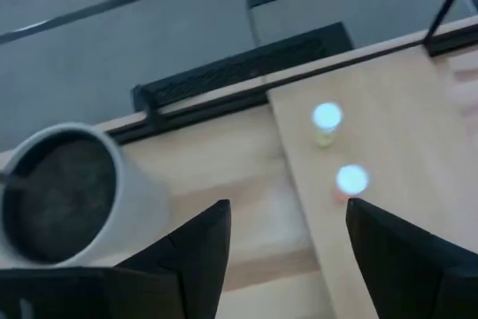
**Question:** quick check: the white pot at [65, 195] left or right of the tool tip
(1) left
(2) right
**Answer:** 1

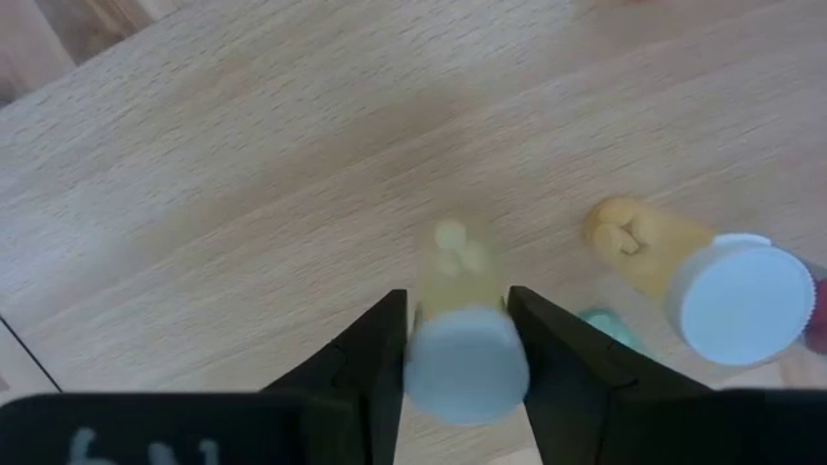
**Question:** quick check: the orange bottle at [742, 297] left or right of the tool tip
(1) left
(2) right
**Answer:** 2

